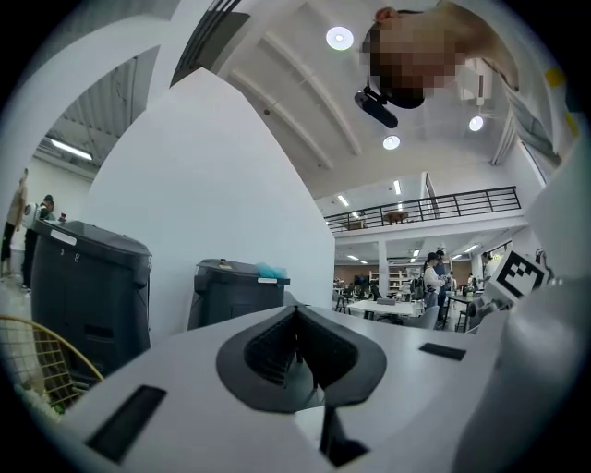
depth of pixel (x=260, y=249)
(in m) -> 1.68 m
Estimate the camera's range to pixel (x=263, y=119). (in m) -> 4.08 m
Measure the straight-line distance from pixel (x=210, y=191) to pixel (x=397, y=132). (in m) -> 6.49 m
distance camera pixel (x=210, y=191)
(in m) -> 1.25 m
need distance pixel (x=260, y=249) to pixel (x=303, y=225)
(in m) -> 1.00 m
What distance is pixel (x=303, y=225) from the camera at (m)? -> 2.43 m
